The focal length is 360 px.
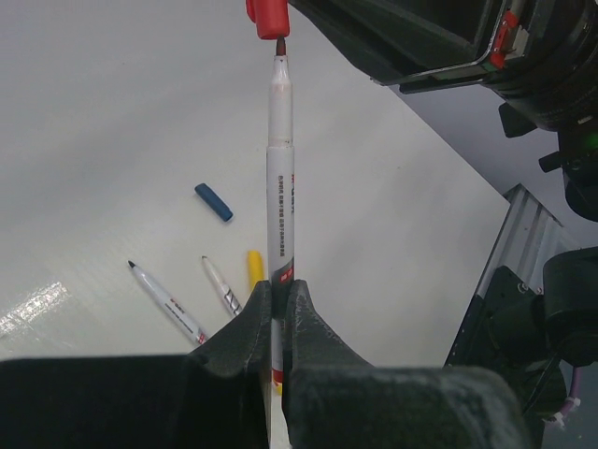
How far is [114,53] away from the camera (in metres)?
0.376

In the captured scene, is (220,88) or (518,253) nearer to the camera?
(220,88)

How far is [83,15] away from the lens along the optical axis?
0.382 m

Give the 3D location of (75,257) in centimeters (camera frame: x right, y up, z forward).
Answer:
(-17.2, -2.2, 27.0)

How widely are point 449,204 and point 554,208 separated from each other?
219 millimetres

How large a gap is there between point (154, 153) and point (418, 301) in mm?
309

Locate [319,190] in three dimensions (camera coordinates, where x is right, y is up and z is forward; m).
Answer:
(0.017, 0.042, 0.409)

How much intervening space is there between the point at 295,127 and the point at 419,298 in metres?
0.245

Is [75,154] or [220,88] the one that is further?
[220,88]

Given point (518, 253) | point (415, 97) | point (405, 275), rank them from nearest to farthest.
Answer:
point (405, 275) → point (518, 253) → point (415, 97)

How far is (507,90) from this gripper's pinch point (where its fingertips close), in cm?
15.7

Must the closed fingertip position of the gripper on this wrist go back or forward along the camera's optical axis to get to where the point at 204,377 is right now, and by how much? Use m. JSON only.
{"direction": "back", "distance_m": 0.110}

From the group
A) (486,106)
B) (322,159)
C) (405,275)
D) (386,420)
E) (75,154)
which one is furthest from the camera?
(486,106)

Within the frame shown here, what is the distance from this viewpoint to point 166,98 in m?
0.378

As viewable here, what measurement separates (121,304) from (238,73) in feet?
1.008

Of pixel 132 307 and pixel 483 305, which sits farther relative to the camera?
pixel 483 305

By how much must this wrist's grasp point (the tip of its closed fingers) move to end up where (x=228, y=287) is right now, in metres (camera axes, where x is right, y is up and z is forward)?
(-0.055, -0.025, 0.156)

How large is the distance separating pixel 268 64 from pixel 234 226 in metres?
0.254

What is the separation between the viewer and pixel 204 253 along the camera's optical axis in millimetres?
316

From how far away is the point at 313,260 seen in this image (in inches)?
14.24

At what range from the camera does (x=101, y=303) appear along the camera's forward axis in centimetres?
26.3

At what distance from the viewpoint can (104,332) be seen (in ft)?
0.838

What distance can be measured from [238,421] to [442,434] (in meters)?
0.033

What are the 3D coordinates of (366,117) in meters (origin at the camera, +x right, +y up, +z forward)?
(0.089, 0.156, 0.515)

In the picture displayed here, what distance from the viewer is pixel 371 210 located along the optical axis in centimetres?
43.0

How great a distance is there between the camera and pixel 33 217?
0.888 ft

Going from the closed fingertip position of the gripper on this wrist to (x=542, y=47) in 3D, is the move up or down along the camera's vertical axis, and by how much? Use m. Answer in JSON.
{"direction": "up", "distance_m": 0.106}
